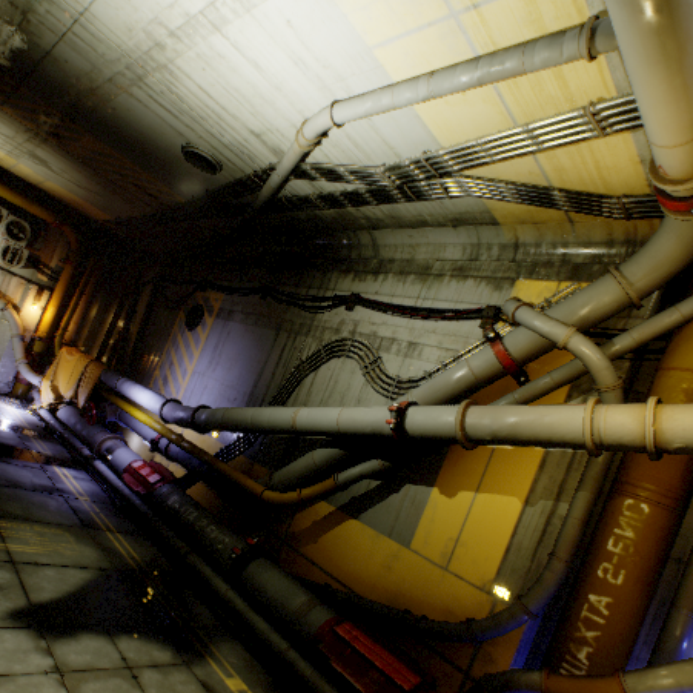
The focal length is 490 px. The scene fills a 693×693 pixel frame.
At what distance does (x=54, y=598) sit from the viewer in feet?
17.4

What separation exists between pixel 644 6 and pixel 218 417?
8.17 metres

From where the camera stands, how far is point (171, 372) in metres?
13.9

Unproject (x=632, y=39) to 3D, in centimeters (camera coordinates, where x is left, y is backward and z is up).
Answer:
(-201, -410, 216)

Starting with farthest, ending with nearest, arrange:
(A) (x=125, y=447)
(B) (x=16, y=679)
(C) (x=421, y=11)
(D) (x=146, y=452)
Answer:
(D) (x=146, y=452) > (A) (x=125, y=447) > (C) (x=421, y=11) > (B) (x=16, y=679)

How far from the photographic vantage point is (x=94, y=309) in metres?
17.7

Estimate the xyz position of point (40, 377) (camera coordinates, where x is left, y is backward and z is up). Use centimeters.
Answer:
(1041, -1555, -106)

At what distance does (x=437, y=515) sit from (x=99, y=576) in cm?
501

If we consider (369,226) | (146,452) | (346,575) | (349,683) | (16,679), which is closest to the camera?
(16,679)

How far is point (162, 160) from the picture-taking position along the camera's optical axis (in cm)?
1060

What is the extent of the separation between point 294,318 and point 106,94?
5455 mm

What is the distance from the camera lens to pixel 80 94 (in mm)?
9098

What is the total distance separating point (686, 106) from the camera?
4534 mm

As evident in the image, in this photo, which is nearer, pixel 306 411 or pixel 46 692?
pixel 46 692

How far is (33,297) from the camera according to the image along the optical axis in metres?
16.6

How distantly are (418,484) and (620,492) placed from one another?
8.97ft

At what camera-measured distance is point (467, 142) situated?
6.53m

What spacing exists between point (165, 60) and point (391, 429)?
6.13 meters

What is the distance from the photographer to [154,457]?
1277 cm

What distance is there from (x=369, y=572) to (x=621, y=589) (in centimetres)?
349

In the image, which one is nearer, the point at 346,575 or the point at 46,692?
the point at 46,692

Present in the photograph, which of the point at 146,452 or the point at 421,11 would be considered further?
the point at 146,452

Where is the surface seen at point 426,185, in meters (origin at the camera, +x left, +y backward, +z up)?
(-1.10, -7.72, 2.30)
